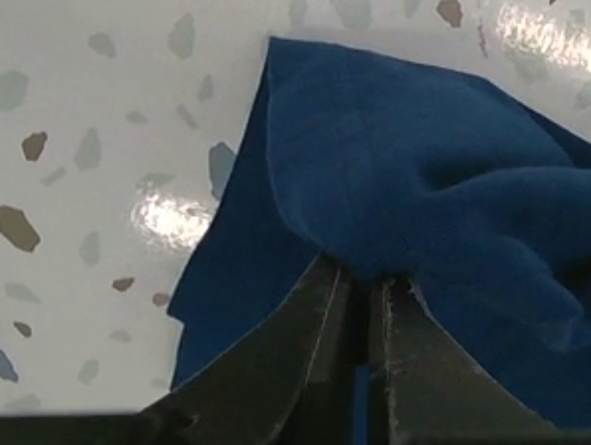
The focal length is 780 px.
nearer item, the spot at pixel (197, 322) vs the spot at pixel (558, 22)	The spot at pixel (558, 22).
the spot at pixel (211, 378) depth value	3.5 inches.
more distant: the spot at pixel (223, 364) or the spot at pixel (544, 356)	The spot at pixel (544, 356).
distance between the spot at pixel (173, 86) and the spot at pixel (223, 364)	8.6 inches.
